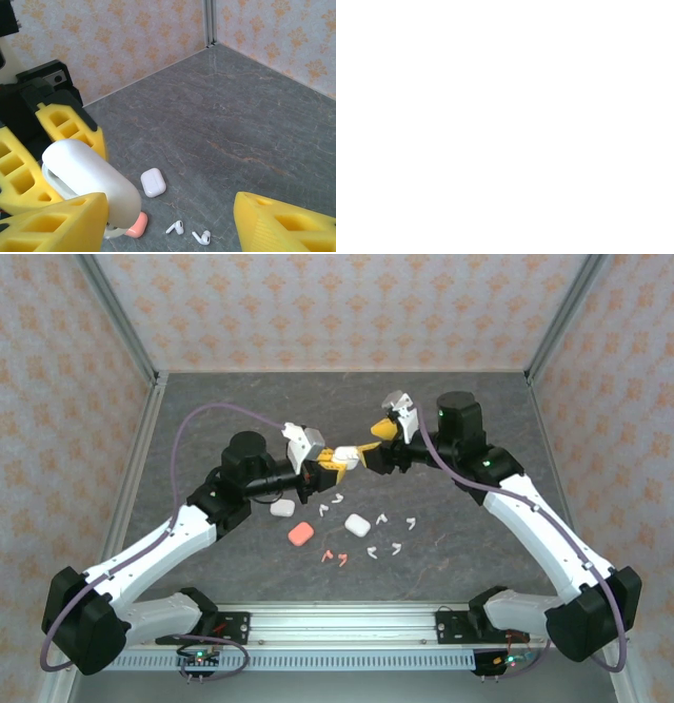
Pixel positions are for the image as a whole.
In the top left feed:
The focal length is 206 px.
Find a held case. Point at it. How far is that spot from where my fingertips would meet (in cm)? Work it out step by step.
Where the fingertips would meet: at (171, 201), depth: about 9.3 cm
Held case: at (90, 181), depth: about 10.0 cm
Ahead = object depth - fingertip depth = 10.0 - 9.3 = 0.7 cm
Right of the fingertips: about -3.9 cm
Down from the fingertips: about -0.7 cm
Distance = sqrt(ahead^2 + right^2 + down^2) = sqrt(0.7^2 + (-3.9)^2 + (-0.7)^2) = 4.0 cm
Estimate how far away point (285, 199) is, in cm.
36.3
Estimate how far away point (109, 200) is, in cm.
9.7
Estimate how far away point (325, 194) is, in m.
0.36
